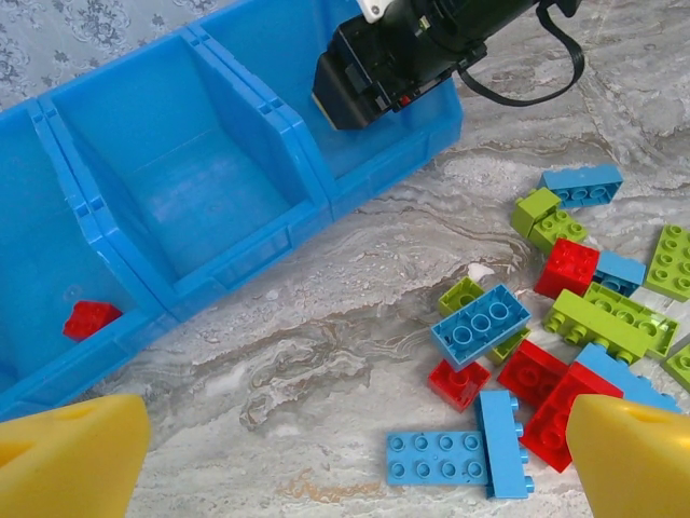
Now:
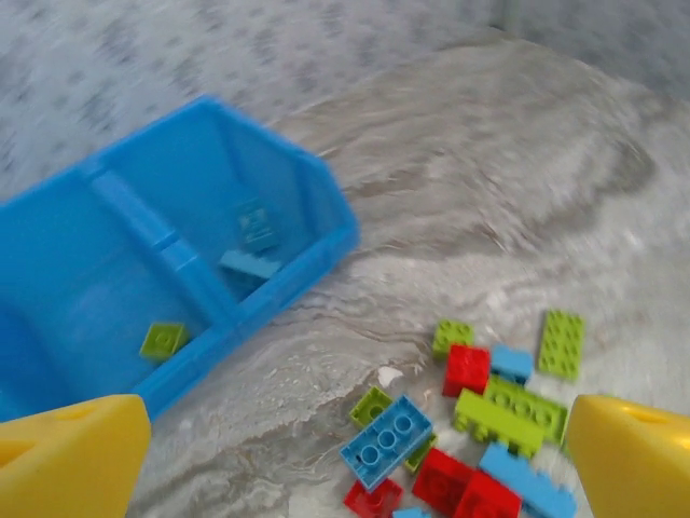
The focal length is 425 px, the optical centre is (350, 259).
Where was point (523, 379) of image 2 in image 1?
[629, 287]
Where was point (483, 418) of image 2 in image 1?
[582, 319]
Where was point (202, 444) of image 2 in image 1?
[287, 313]
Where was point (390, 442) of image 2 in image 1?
[484, 327]
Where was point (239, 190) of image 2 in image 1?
hidden
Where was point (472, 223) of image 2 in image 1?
[583, 132]
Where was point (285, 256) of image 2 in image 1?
[376, 148]
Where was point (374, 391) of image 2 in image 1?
[466, 281]
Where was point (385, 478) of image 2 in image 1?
[473, 360]
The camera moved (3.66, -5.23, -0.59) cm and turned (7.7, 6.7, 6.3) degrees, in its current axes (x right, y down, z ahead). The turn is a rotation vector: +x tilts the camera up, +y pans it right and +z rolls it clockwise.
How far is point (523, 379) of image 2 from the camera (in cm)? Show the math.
In image 1: (629, 287)
Lens distortion: small
With the camera's turn undone = (629, 287) rotated by (-7.7, -6.7, -6.3) degrees = (570, 315)
Shift in y = 315 - 379 = -64 px
Pixels from centre = 315 - 259 = 56 px
Depth = (focal length * move down - pixels from centre * move ahead) / shift = (425 * (-5.23) - 56 * (-0.59)) / (-64) = (-2222.75 - (-33.04)) / (-64) = -2189.71 / (-64) = 34.2 cm
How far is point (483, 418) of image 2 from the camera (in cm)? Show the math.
In image 1: (582, 319)
Lens distortion: small
With the camera's turn undone = (582, 319) rotated by (-7.7, -6.7, -6.3) degrees = (534, 351)
Shift in y = 351 - 418 = -67 px
Pixels from centre = 351 - 259 = 92 px
Depth = (focal length * move down - pixels from centre * move ahead) / shift = (425 * (-5.23) - 92 * (-0.59)) / (-67) = (-2222.75 - (-54.28)) / (-67) = -2168.47 / (-67) = 32.4 cm
